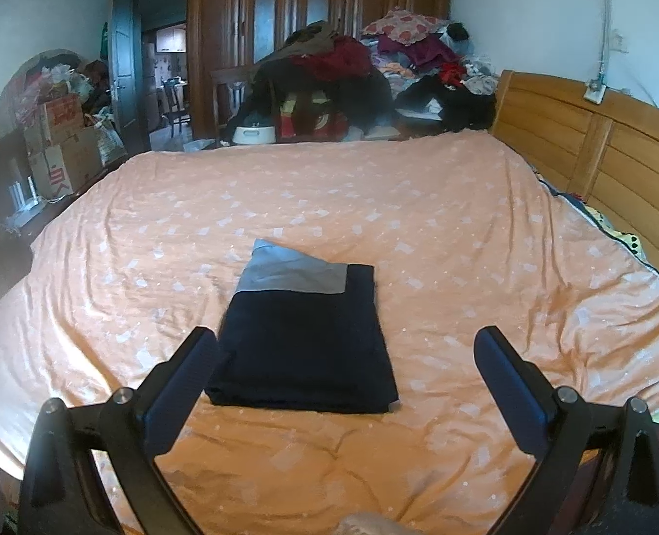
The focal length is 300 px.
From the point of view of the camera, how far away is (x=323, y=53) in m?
1.302

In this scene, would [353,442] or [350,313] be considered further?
[350,313]

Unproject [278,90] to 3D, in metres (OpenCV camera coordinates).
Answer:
(-0.298, -0.989, 1.463)

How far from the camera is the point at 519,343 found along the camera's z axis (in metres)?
0.437

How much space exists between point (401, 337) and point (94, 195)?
115.5 centimetres

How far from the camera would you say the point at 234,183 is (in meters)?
0.902

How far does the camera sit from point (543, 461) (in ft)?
0.149

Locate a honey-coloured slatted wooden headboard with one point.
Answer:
(641, 168)

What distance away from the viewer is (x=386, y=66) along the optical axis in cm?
140.3

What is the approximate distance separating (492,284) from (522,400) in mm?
557

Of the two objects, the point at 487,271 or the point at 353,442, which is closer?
the point at 353,442

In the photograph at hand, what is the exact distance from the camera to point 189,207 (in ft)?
2.571

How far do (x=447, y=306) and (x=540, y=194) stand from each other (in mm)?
464

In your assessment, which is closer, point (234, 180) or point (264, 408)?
point (264, 408)

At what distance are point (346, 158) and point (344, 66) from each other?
666 mm

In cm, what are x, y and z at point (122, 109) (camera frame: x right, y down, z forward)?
(-167.7, -123.4, 173.0)

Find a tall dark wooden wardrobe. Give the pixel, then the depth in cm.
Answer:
(309,2), 144.4 cm

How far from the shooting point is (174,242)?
2.147 ft

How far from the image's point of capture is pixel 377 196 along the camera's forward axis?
2.763 ft
